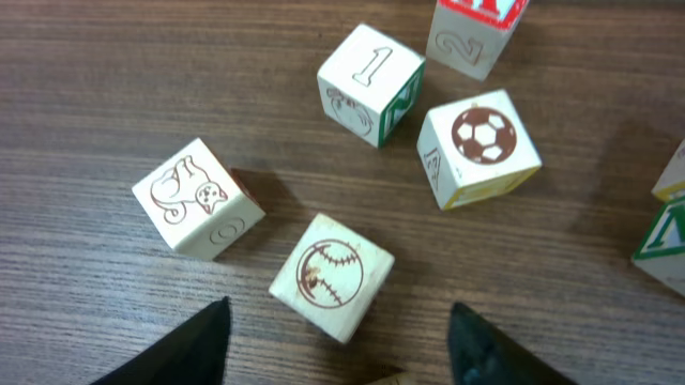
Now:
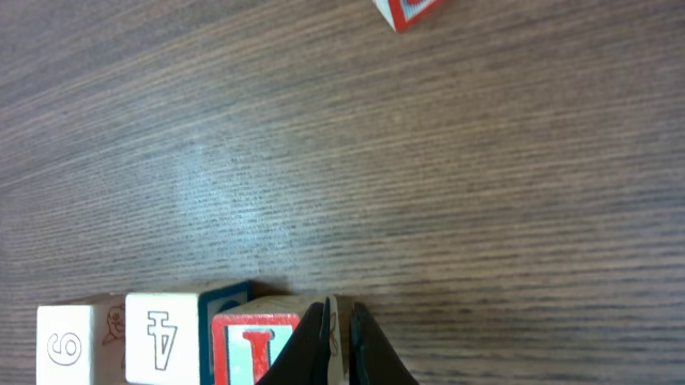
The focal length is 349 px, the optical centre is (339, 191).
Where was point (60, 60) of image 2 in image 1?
out of view
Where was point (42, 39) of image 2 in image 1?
out of view
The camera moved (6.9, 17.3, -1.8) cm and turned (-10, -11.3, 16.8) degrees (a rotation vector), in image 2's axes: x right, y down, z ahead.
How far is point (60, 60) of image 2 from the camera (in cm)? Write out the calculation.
Same point in image 1: out of view, so can't triangulate
Depth ≈ 18.7 cm
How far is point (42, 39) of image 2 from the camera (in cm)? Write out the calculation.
Same point in image 1: out of view, so can't triangulate
Depth ≈ 19.4 cm
